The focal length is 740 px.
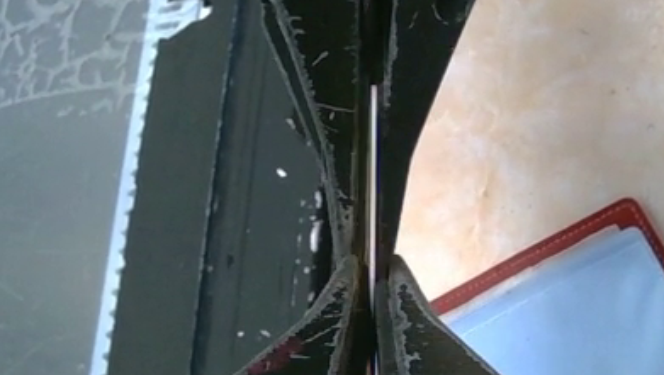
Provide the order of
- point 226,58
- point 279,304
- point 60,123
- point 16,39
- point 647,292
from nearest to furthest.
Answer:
1. point 647,292
2. point 279,304
3. point 226,58
4. point 60,123
5. point 16,39

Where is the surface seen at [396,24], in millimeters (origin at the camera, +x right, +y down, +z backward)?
(13, -32, -142)

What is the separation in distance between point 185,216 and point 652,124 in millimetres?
231

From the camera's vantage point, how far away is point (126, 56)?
0.438 m

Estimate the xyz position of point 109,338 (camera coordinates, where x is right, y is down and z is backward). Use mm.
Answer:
(-113, 77, -389)

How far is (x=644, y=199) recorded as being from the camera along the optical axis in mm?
281

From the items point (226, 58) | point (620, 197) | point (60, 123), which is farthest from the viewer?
point (60, 123)

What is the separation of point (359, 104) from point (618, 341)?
0.167 meters

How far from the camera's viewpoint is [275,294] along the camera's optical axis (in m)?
0.353

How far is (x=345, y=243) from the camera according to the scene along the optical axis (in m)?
0.175

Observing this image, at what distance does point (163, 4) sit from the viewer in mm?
433

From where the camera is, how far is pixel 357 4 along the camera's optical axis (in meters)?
0.138

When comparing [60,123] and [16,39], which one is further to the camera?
[16,39]

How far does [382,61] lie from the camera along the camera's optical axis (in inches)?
6.03

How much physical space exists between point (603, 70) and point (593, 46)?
0.041ft

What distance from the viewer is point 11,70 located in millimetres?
487

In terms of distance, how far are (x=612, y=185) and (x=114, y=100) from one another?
28.2cm

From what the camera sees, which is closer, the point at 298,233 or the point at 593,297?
the point at 593,297

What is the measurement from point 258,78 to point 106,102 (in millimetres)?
103

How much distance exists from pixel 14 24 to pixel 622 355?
0.428 metres

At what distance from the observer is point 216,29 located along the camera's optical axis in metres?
0.409

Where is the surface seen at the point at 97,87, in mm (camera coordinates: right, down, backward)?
(-137, -59, -443)

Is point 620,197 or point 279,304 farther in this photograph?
point 279,304
